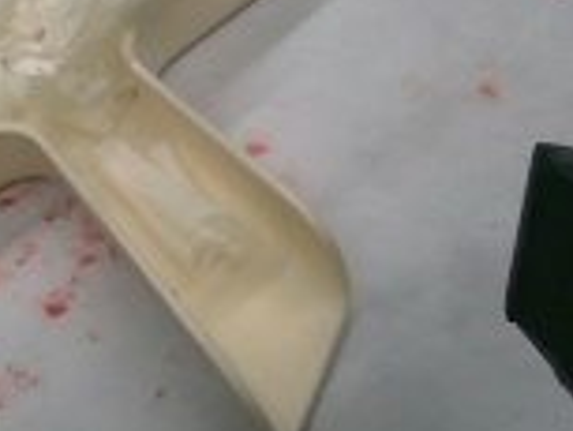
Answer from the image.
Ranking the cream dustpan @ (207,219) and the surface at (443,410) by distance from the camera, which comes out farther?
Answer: the cream dustpan @ (207,219)
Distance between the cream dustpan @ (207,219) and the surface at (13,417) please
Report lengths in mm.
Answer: 51 millimetres
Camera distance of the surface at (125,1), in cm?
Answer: 15.6 centimetres
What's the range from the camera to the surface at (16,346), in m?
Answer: 0.146 metres
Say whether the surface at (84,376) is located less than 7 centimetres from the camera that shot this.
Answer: no
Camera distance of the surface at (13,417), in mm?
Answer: 138 millimetres
